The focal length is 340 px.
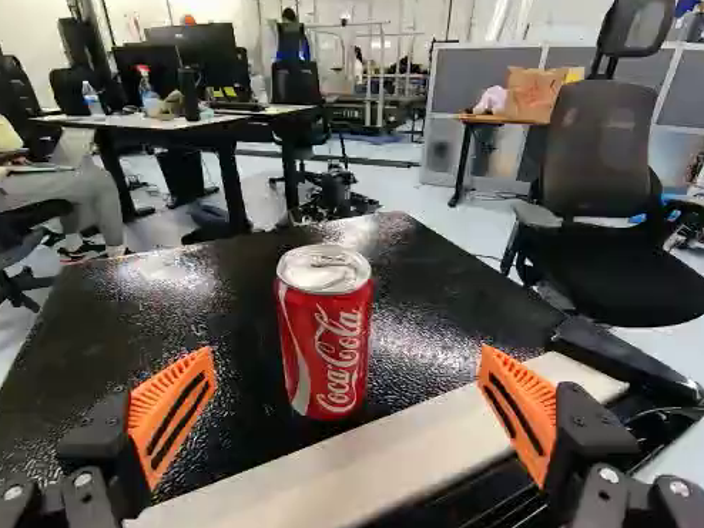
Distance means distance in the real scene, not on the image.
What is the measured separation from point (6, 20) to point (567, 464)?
771.1 centimetres

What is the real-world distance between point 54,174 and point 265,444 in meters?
1.808

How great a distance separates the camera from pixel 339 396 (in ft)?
0.704

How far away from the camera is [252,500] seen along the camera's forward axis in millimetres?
174

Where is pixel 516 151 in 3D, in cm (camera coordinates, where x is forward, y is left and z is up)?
(319.6, -150.9, 102.5)

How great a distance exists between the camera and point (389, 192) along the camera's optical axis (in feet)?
11.078

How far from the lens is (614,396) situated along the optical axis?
0.243m

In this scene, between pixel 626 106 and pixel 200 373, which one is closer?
pixel 200 373

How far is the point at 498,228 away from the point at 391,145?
3.266 metres

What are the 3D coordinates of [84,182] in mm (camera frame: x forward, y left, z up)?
(1537, 1215, 368)

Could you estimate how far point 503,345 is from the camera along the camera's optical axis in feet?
0.949

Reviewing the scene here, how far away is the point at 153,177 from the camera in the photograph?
152.62 inches

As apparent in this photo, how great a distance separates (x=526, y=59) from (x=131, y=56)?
2.815 m

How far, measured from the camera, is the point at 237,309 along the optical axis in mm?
328

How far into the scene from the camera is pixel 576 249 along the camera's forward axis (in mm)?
1244

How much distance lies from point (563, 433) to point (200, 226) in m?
2.869

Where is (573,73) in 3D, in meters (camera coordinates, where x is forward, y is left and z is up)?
(2.384, -1.507, 1.296)

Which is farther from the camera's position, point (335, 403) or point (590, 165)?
point (590, 165)

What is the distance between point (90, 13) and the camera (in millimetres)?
3345

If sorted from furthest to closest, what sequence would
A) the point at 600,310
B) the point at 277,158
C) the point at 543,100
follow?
the point at 277,158, the point at 543,100, the point at 600,310

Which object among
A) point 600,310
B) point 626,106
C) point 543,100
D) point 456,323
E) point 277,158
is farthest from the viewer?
point 277,158

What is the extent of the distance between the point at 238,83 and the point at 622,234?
2.260 metres

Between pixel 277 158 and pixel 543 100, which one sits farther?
pixel 277 158
